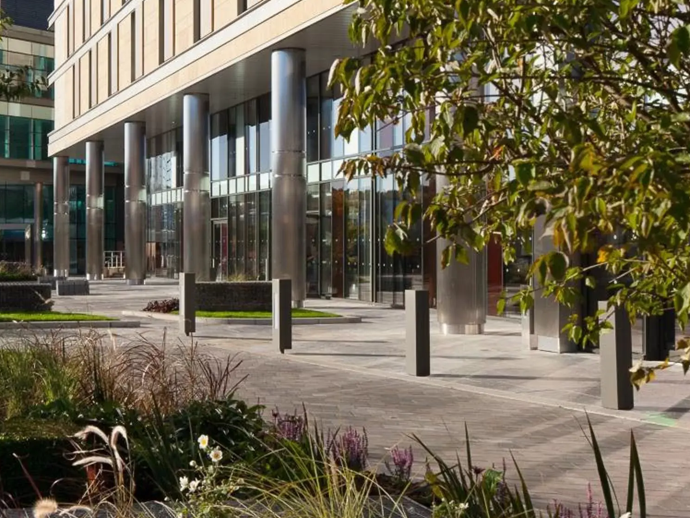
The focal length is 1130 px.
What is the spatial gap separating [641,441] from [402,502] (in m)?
5.05

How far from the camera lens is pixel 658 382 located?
48.1 feet

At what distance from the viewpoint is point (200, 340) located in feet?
65.1

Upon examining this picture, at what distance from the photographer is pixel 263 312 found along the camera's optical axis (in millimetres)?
25740

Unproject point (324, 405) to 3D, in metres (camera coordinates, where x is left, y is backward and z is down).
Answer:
(0.22, -12.18, 1.55)

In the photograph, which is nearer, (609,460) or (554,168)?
(554,168)

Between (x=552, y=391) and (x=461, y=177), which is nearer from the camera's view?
(x=461, y=177)

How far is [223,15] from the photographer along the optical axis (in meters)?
33.7

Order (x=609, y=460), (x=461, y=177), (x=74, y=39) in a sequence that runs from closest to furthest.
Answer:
1. (x=461, y=177)
2. (x=609, y=460)
3. (x=74, y=39)

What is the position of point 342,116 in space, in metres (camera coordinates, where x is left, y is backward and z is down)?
(0.01, -3.62, -0.46)

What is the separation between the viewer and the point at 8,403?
25.8 ft

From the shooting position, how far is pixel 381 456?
30.4 ft

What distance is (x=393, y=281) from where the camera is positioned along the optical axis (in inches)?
1236

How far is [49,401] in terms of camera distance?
8040 mm

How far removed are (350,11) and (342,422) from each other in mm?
14974

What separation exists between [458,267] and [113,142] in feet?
117

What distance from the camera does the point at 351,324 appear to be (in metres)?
24.2

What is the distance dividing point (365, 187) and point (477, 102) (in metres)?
28.6

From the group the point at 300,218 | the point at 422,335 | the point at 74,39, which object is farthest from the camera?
the point at 74,39

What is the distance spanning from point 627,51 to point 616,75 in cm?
13

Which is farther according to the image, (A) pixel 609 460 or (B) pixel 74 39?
(B) pixel 74 39

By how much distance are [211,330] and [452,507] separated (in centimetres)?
1755

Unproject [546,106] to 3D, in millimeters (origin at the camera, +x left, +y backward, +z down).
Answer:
(-751, -4255, -569)
